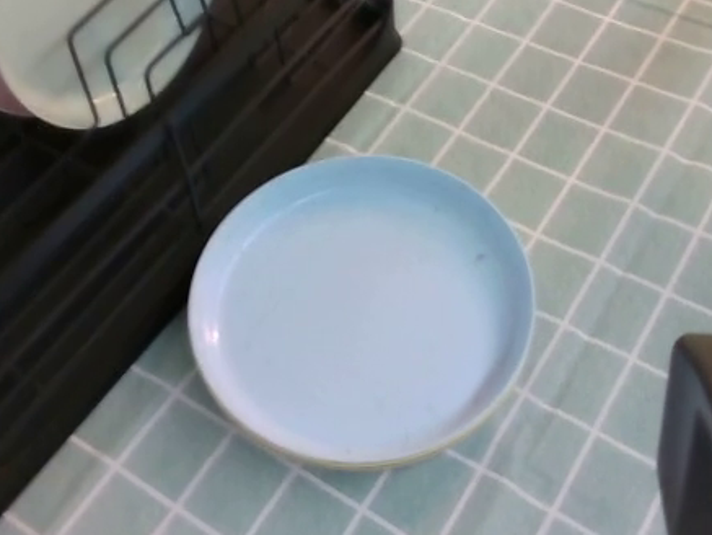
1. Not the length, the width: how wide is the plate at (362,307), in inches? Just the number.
7.4
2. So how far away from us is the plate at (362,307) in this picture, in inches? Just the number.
21.9
